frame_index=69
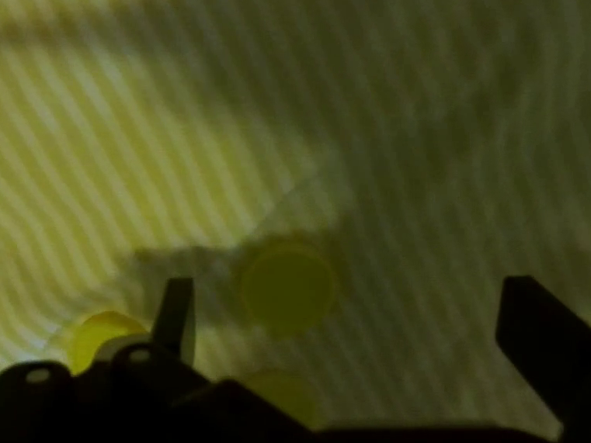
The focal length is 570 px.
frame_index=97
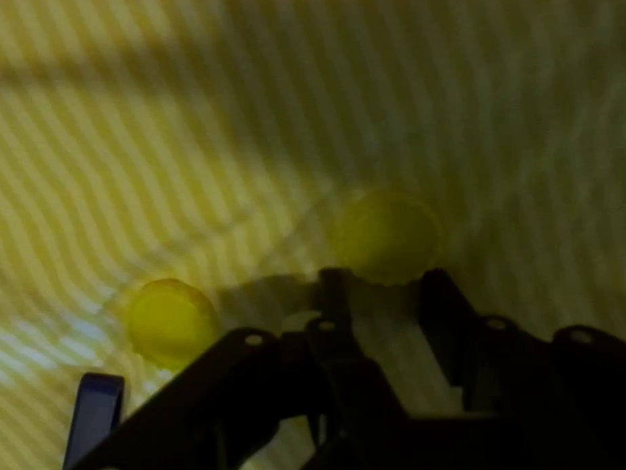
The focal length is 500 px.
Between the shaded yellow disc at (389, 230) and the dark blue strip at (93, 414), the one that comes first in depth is the shaded yellow disc.
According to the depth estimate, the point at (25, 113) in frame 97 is 14 centimeters from the camera.
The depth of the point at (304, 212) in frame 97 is 15 centimeters.
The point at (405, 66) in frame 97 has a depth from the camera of 14 centimeters.
